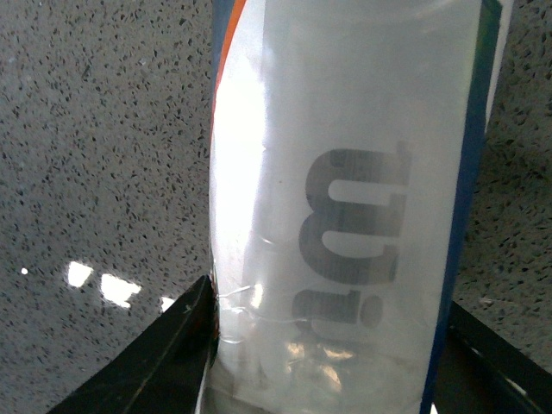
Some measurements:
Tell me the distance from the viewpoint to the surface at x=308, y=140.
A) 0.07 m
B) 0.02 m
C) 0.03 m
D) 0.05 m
A) 0.07 m
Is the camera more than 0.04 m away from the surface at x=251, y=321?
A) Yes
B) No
A) Yes
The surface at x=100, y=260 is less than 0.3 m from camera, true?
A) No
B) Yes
B) Yes
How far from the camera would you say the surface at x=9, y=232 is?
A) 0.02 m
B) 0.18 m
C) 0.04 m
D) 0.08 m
B) 0.18 m
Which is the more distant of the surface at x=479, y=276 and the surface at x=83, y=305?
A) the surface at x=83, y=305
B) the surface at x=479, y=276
A) the surface at x=83, y=305
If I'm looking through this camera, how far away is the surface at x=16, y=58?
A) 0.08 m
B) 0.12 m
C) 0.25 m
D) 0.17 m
D) 0.17 m
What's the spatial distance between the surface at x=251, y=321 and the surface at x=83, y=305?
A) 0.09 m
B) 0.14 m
B) 0.14 m
